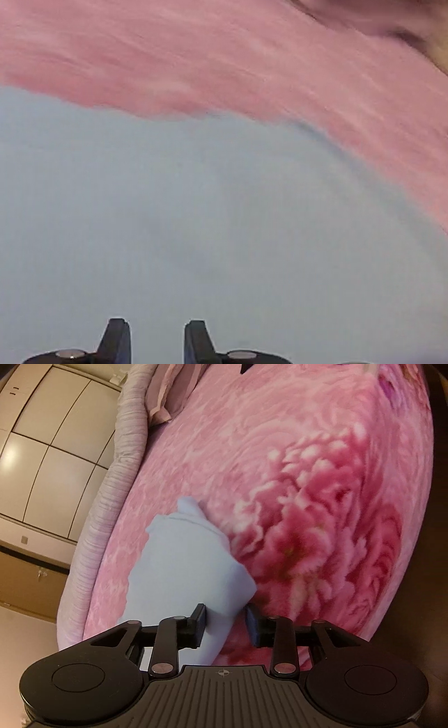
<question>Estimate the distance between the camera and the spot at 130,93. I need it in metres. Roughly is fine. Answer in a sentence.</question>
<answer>In camera coordinates, the spot at 130,93 has a depth of 0.49 metres.</answer>
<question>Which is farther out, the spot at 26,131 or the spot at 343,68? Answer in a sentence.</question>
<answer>Between the spot at 26,131 and the spot at 343,68, the greater distance from the camera belongs to the spot at 343,68.</answer>
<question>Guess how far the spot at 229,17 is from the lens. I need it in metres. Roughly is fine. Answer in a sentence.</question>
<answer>The z-distance from the camera to the spot at 229,17 is 0.79 metres.</answer>
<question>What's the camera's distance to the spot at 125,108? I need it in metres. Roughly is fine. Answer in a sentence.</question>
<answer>From the look of it, the spot at 125,108 is 0.46 metres from the camera.</answer>
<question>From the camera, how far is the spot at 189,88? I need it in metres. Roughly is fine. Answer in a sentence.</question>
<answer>Along the camera's viewing axis, the spot at 189,88 is 0.54 metres out.</answer>
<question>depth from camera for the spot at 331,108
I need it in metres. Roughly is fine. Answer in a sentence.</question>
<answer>The camera sees the spot at 331,108 at a depth of 0.67 metres.</answer>
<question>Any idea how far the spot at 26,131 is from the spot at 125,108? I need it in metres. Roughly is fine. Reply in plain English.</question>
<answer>Straight-line distance, the spot at 26,131 to the spot at 125,108: 0.13 metres.</answer>
